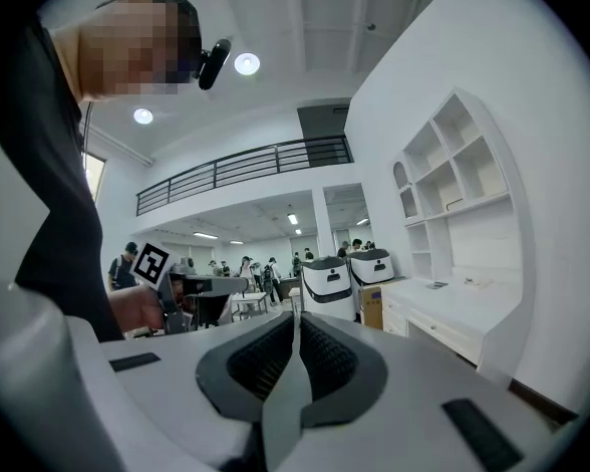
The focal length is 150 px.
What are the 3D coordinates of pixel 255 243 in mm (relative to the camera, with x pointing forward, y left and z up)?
(5595, 1491, -286)

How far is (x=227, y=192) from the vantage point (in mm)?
2845

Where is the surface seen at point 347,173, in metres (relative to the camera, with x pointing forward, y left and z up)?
(2.782, -1.043, 1.242)

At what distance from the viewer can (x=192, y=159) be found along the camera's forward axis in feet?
10.369

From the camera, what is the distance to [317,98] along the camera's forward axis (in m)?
3.084

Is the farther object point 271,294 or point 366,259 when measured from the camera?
point 271,294

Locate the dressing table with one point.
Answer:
[458,312]

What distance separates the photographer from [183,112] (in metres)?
2.486

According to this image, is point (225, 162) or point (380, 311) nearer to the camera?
point (380, 311)

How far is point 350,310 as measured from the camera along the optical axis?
1.687 metres

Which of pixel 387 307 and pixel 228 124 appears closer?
pixel 387 307

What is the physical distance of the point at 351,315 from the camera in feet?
5.521

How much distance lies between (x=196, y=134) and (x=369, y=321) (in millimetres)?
5413

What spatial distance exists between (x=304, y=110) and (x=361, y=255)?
4077 millimetres

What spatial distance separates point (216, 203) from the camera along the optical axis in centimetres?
284.4

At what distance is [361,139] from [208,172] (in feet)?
10.853

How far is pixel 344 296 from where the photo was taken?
1.684 meters

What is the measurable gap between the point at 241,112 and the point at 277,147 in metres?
1.450
